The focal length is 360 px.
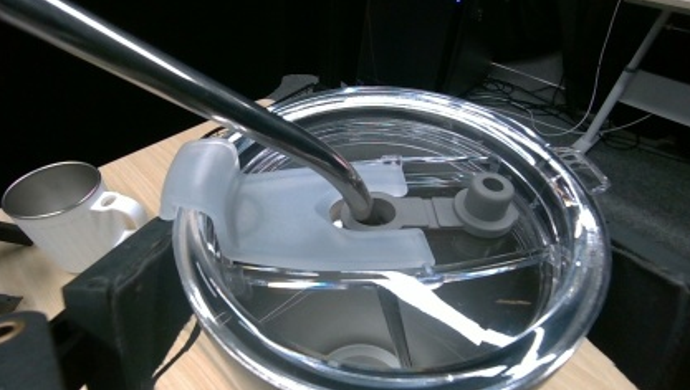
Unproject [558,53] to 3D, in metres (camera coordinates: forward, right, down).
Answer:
(1.919, 1.144, -0.759)

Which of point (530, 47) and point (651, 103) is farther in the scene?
point (530, 47)

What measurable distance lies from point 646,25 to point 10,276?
2.055 m

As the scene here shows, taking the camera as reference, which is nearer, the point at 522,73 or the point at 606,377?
the point at 606,377

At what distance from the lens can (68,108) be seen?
3.138ft

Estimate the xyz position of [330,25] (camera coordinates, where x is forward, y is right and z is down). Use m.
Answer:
(1.574, -0.065, -0.745)

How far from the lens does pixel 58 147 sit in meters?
0.987

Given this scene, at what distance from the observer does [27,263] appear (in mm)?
417

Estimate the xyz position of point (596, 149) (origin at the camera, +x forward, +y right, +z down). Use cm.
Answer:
(175.4, 123.2, -22.3)

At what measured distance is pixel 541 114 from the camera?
193.5cm

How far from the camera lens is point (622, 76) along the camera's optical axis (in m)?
1.508

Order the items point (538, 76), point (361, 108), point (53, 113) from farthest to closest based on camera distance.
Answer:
point (538, 76) > point (53, 113) > point (361, 108)

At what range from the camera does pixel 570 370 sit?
1.163 feet

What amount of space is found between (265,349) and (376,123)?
0.077 meters

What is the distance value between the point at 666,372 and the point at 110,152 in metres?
1.314

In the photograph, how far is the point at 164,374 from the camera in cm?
33.3

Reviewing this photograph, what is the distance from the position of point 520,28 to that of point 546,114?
474 millimetres

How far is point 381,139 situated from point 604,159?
6.579 ft

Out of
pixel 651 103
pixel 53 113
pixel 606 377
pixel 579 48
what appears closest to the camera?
pixel 606 377

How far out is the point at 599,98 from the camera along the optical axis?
1724 millimetres

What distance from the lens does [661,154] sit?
69.03 inches

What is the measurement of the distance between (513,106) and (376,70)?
82.0 cm

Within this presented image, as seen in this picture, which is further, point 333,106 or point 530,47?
point 530,47
